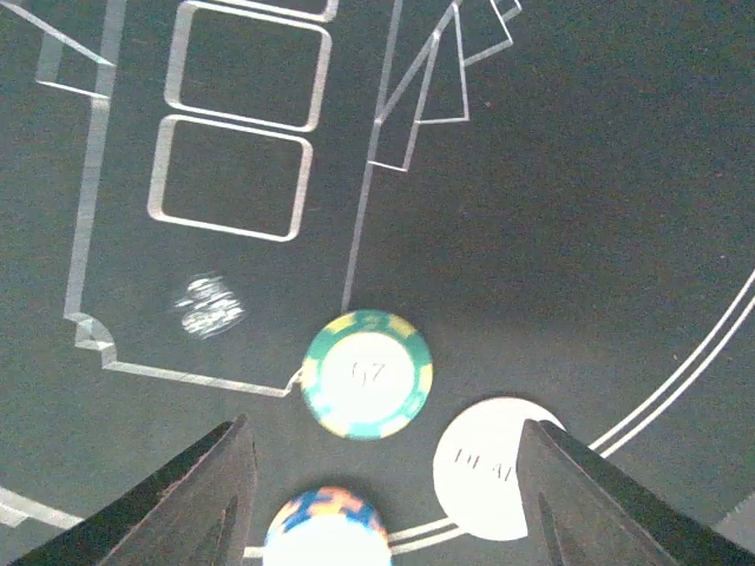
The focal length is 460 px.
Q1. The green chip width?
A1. 40 mm.

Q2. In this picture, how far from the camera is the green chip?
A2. 143 mm.

